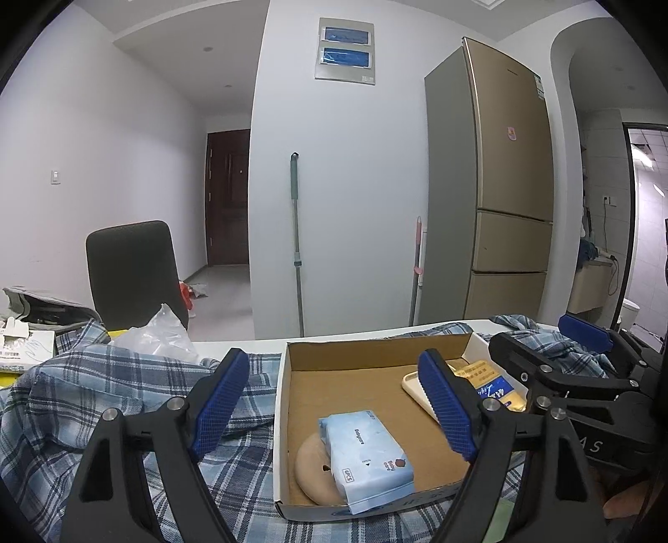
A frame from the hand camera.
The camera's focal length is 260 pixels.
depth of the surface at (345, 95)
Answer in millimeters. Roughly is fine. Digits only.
1093
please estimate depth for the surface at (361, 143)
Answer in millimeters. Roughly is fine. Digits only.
1182
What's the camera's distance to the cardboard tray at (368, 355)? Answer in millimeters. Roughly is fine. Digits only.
285
